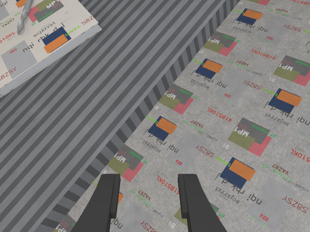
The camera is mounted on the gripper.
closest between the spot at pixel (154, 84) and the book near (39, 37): the spot at pixel (154, 84)
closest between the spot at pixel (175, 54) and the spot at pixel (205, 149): the spot at pixel (175, 54)
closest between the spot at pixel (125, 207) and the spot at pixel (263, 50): the spot at pixel (125, 207)
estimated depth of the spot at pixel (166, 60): 32.8 cm
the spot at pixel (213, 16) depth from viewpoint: 35.0 cm
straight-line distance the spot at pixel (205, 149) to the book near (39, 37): 95.6 cm
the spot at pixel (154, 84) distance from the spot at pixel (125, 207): 98.0 cm
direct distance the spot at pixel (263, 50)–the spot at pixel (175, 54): 121.5 cm
